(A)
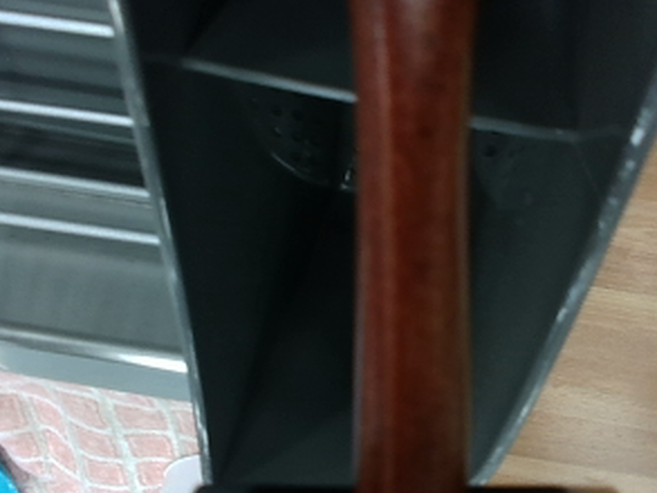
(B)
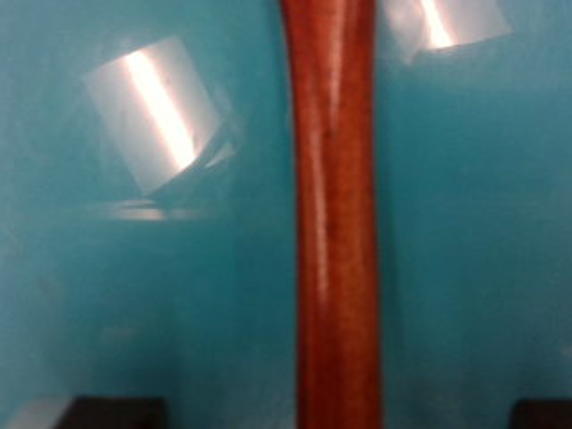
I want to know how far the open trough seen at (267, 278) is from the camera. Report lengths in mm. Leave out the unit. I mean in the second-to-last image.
159
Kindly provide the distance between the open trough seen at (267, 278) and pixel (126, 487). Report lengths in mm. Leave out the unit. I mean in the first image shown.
184
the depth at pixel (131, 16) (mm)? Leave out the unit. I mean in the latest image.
97
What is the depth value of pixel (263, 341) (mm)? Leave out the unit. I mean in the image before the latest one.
167
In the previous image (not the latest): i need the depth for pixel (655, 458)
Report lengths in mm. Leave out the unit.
398
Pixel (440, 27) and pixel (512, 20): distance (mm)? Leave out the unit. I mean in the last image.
12
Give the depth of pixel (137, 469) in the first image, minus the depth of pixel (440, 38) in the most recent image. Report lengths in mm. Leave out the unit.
192
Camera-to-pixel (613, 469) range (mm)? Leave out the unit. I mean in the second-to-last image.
415
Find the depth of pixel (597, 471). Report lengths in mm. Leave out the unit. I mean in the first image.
420
